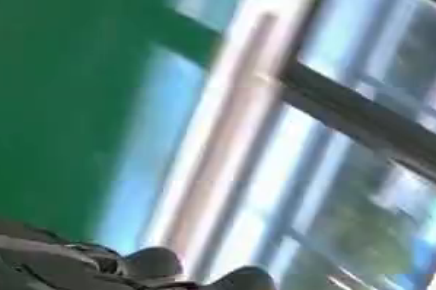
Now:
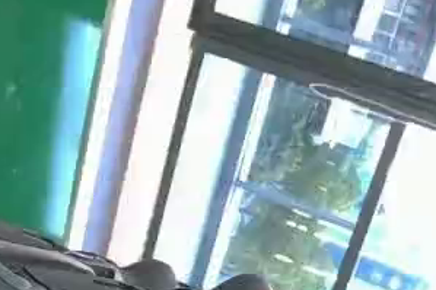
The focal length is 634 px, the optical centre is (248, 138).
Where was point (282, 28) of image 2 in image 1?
[361, 89]
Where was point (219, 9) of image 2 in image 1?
[302, 61]
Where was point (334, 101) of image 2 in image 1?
[399, 168]
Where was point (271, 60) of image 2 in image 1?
[344, 118]
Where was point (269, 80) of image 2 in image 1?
[337, 137]
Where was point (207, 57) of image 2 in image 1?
[283, 106]
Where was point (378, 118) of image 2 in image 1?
out of view
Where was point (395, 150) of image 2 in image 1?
out of view
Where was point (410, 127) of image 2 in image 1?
out of view
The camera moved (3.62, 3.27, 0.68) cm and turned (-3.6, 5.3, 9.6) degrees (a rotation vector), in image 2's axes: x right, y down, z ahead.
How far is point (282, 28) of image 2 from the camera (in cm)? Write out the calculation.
Match in image 1: (361, 89)
Lens distortion: small
Without the rotation = (361, 89) rotated by (3.6, -5.3, -9.6) degrees = (289, 36)
Parallax in y = 36 - 28 = 8 px, too small to triangulate
Depth ≈ 297.8 cm
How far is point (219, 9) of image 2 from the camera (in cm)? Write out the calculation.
Match in image 1: (302, 61)
Lens distortion: small
Without the rotation = (302, 61) rotated by (3.6, -5.3, -9.6) degrees = (227, 18)
Parallax in y = 18 - 9 = 9 px, too small to triangulate
Depth ≈ 304.5 cm
